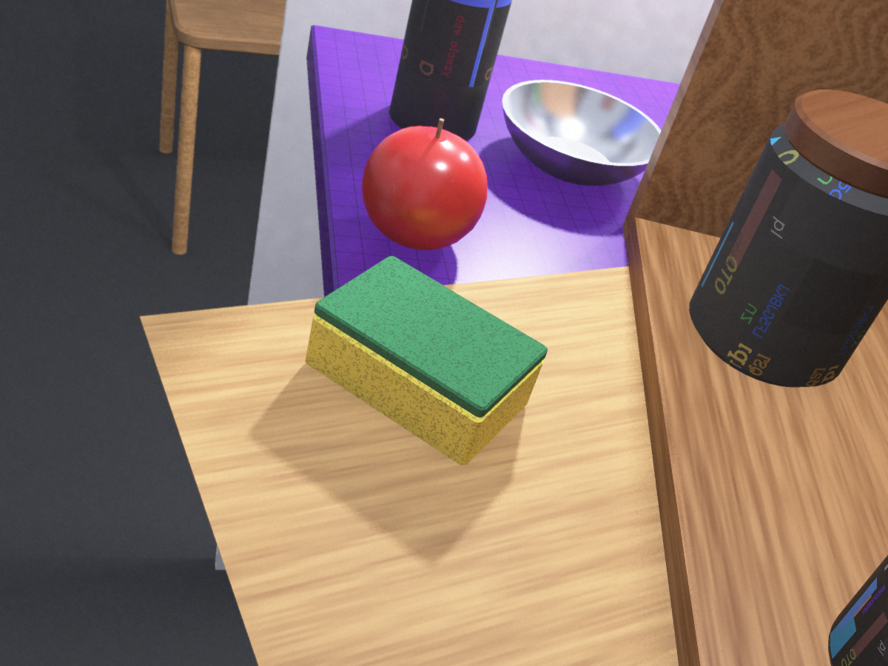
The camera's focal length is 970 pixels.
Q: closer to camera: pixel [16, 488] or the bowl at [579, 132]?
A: The bowl at [579, 132].
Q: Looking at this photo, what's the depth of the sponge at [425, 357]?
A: Approx. 0.404 metres.
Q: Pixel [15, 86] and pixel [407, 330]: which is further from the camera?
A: Pixel [15, 86].
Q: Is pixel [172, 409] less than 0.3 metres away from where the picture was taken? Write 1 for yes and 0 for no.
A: 0
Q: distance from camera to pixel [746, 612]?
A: Approx. 0.361 metres.
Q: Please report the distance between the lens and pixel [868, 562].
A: Approx. 0.396 metres.
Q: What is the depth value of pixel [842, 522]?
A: Approx. 0.411 metres.
